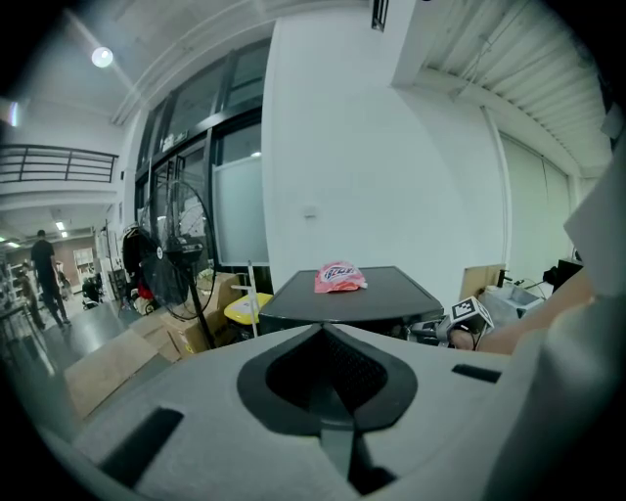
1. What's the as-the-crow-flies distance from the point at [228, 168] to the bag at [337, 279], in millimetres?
1841 millimetres
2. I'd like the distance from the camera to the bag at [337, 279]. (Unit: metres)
0.613 metres
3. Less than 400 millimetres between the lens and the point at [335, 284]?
No
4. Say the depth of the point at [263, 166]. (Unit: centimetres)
108.0 centimetres
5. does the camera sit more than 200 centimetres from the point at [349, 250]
No
